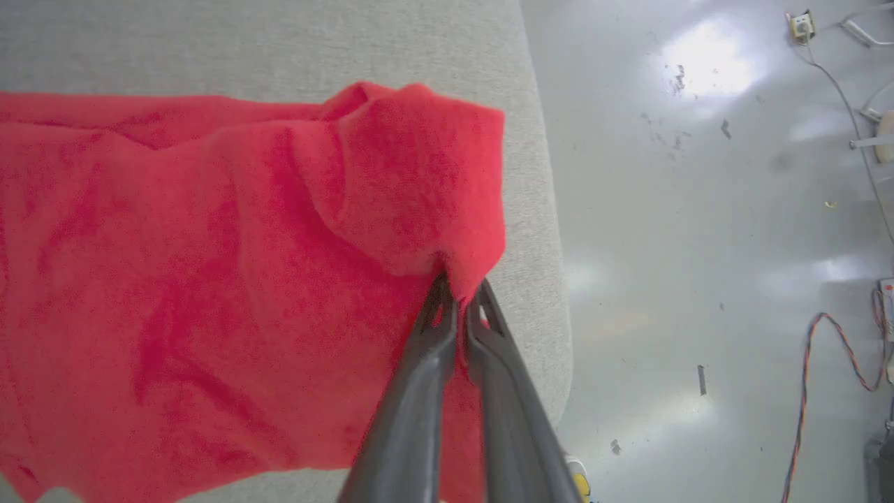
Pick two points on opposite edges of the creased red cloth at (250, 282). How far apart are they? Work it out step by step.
Real span ≈ 14.2 cm
Edge pixels: (249, 102), (253, 473)
Apparent span = √((253 − 249)² + (473 − 102)²) = 371 px
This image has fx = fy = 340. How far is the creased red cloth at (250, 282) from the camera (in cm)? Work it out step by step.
Distance = focal length × real span ÷ apparent span = 340 × 14.2 ÷ 371 = 13.0 cm
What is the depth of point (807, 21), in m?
1.173
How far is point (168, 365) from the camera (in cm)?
11.8
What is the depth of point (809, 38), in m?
1.269
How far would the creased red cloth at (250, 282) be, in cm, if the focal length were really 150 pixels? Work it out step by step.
Distance = focal length × real span ÷ apparent span = 150 × 14.2 ÷ 371 = 5.7 cm
